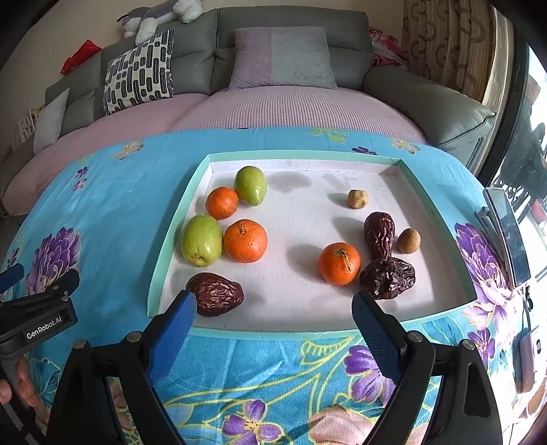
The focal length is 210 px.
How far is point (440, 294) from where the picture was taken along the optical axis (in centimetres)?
15.8

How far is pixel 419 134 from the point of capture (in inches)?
18.30

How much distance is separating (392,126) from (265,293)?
539mm

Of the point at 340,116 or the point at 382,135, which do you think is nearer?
the point at 382,135

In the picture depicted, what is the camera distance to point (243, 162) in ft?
0.95

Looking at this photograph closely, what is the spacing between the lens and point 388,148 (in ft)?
1.18

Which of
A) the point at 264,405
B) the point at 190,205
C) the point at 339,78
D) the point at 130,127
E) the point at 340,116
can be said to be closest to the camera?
the point at 264,405

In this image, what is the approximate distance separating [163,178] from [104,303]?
20.5cm

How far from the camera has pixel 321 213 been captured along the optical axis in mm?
235

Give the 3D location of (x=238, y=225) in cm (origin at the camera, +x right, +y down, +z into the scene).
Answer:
(-3.0, 0.2, 18.1)

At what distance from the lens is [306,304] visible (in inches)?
6.51

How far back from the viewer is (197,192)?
24.8cm

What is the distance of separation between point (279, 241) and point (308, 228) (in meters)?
0.04

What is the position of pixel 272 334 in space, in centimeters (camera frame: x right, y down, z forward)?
(0.0, 7.5, 12.9)

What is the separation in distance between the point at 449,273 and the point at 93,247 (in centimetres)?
43.3

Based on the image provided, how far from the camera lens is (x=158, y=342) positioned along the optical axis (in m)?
0.06

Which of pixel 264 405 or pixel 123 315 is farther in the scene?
pixel 123 315

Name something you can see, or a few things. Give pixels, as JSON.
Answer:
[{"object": "phone", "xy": [506, 235]}]
